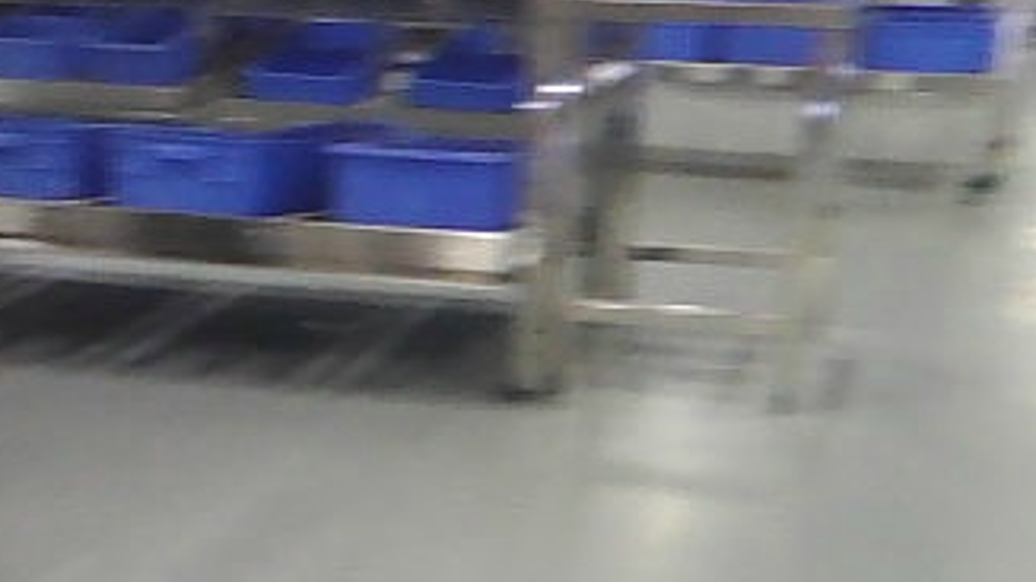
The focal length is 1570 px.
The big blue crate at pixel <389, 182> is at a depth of 3.04 meters.
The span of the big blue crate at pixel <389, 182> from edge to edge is 0.17 meters.
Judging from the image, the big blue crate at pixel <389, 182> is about 0.37 meters long.
